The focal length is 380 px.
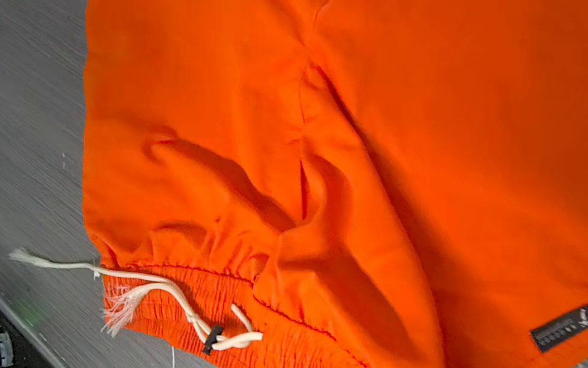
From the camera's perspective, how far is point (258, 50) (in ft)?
1.144

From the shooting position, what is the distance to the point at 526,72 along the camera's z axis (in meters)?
0.263

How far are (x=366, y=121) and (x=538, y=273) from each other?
160 millimetres

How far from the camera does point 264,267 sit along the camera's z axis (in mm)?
303

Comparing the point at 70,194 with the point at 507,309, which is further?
the point at 70,194

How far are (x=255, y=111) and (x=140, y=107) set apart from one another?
0.409ft

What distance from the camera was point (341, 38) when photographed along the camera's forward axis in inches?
12.24

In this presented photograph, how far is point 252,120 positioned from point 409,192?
0.148 meters

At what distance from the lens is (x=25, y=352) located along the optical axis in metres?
0.408

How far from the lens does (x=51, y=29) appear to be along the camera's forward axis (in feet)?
1.583

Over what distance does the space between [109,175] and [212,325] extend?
0.569 ft

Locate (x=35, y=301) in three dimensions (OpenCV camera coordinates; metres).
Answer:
(-0.290, 0.127, 0.430)

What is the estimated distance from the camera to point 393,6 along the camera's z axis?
304 millimetres

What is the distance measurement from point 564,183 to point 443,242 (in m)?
0.085

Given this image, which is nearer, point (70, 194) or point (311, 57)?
point (311, 57)

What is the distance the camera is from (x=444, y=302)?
0.852ft

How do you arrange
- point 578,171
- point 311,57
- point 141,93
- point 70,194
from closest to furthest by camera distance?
point 578,171
point 311,57
point 141,93
point 70,194

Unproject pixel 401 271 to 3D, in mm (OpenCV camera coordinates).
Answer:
(73, 56, 245)

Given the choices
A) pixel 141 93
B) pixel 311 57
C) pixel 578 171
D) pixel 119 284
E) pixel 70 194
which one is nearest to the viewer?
pixel 578 171

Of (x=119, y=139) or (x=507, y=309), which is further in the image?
(x=119, y=139)

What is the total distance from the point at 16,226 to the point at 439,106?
0.478m

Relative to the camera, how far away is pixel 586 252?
22.8cm

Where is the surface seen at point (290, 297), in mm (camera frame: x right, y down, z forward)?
(-3, 76, 258)
